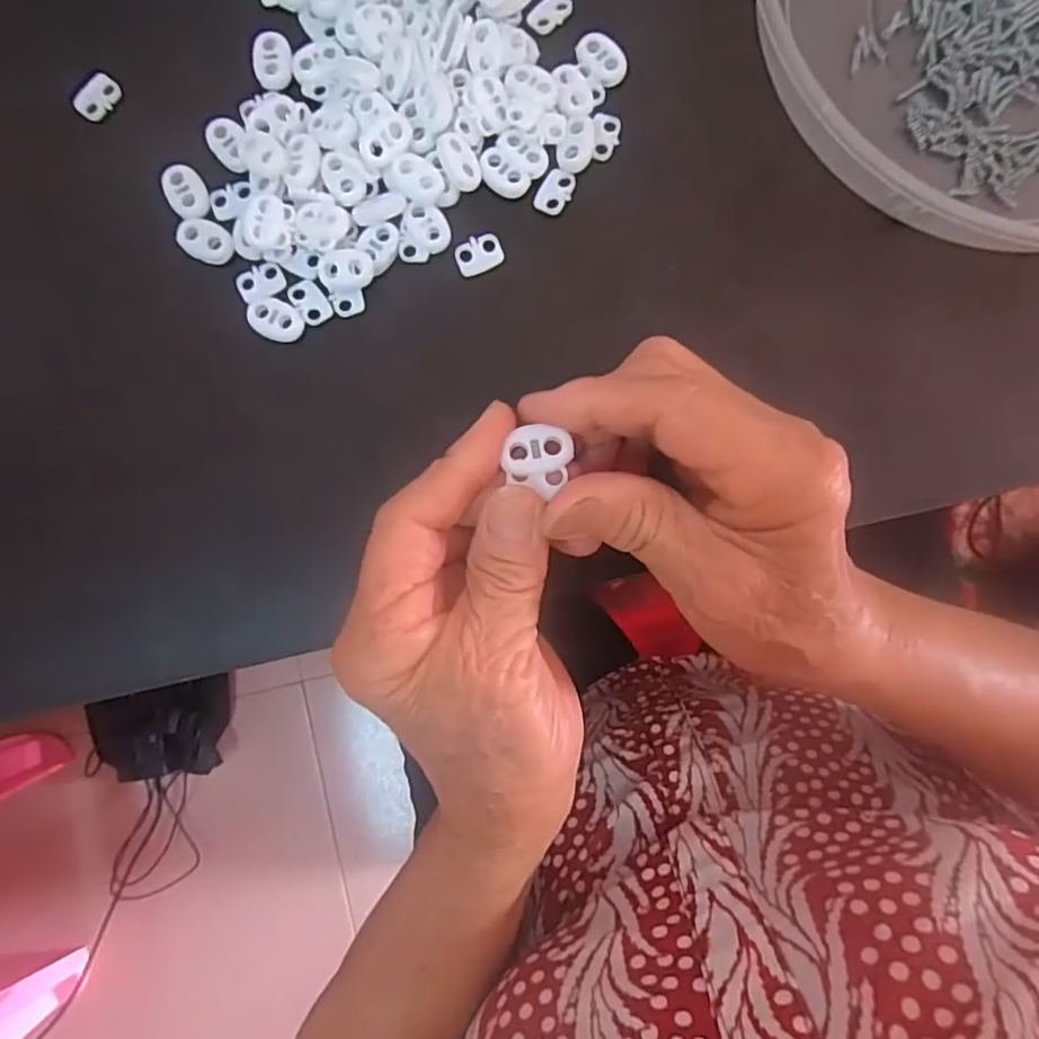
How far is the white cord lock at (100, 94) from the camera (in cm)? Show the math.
Opposite edges: (115, 80), (81, 116)
True span ~ 2.0 cm
Span in pixels = sqrt((115 - 81)**2 + (116 - 80)**2) = 50 px
Focal length ~ 670 px
Depth = focal length * true span / span in pixels = 670 * 2.0 / 50 = 26.8 cm
